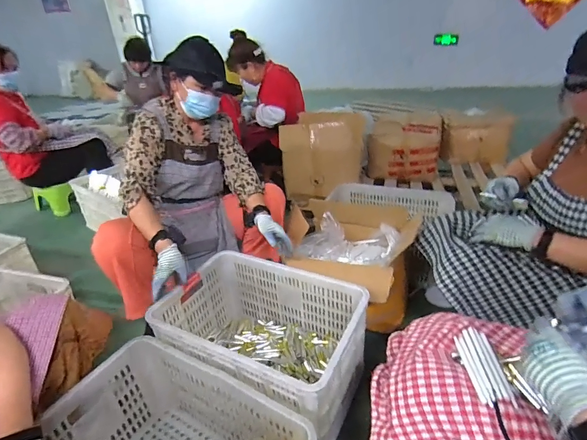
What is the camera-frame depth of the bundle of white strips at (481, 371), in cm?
63.8
